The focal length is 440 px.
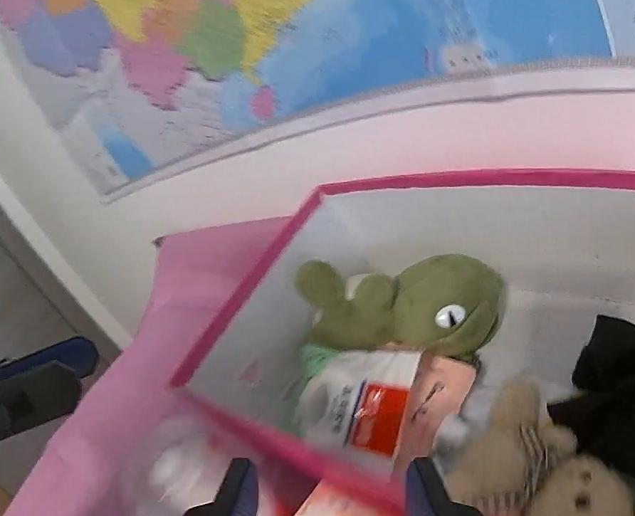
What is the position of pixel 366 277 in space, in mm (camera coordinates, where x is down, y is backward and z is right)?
(11, -259, 29)

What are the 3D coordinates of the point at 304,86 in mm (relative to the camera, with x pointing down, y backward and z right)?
(-137, -329, -11)

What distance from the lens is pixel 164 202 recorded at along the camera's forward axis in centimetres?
60.3

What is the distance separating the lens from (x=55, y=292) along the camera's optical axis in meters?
1.280

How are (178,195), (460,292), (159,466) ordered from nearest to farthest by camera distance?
(159,466)
(460,292)
(178,195)

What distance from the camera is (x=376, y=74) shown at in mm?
286

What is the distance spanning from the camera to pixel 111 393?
1.477ft

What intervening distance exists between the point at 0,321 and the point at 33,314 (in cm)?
12.2

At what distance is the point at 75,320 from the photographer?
132.1cm

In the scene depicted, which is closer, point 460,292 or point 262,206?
point 460,292

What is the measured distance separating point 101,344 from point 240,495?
4.908ft

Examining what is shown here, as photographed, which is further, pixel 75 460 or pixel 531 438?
pixel 75 460

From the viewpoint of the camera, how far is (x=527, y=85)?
227 millimetres

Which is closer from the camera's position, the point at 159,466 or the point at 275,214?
the point at 159,466

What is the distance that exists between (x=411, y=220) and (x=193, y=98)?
0.262 meters

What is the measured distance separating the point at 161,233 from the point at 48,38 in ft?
1.214

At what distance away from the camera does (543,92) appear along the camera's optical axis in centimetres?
22.4

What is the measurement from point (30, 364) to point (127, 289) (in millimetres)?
945

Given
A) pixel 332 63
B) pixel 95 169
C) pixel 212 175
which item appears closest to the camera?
pixel 332 63

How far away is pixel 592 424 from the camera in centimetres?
14.4

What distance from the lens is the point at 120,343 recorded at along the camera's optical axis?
1.414m

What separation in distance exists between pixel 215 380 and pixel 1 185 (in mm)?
1352

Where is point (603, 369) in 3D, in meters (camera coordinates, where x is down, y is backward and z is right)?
(0.042, -0.155, 0.123)
